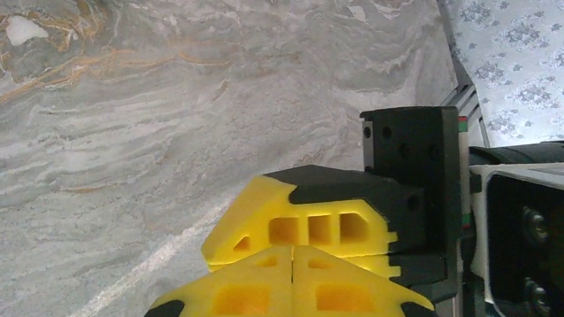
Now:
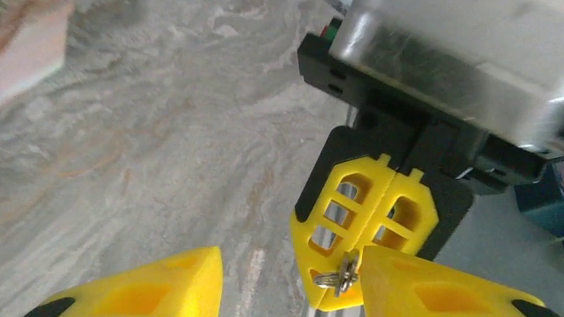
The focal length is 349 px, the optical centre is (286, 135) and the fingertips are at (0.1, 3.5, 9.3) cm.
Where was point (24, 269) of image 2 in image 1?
[120, 113]
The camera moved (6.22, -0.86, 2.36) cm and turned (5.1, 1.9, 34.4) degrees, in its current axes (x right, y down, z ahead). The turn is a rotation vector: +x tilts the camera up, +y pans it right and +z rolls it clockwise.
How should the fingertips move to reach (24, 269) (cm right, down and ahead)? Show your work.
Match in image 1: (120, 113)
Lens distortion: small
Without the rotation = (120, 113) rotated by (-5.1, -1.9, -34.4) degrees = (131, 246)
Parallax in x = 131 - 24 = 107 px
Pixels from centre = 131 - 286 = -155 px
Depth = (focal length × move right - pixels from centre × move ahead) / parallax = (349 × 6.22 - (-155) × 2.36) / 107 = (2170.78 - (-365.8)) / 107 = 2536.58 / 107 = 23.7 cm
Right of the camera ≈ -18.1 cm
Down from the camera ≈ 9.3 cm
Offset = (right, down, depth) - fingertips = (-18.1, 9.3, 23.7) - (0.1, 3.5, 9.3) = (-18.2, 5.8, 14.4) cm
Would the fingertips close on that exact spot? no
